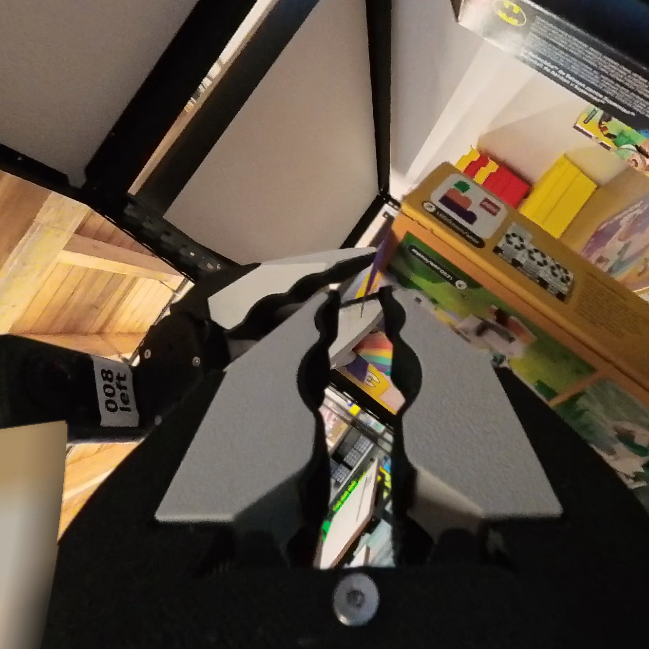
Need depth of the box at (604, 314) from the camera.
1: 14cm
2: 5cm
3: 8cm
1

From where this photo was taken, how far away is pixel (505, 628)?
5cm.

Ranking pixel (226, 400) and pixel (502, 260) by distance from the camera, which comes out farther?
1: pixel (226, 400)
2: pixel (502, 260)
2

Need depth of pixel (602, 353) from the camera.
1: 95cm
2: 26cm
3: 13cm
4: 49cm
3

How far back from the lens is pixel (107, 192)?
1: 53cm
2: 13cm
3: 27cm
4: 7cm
1

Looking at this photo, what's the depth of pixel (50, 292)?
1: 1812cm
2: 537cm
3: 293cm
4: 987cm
3

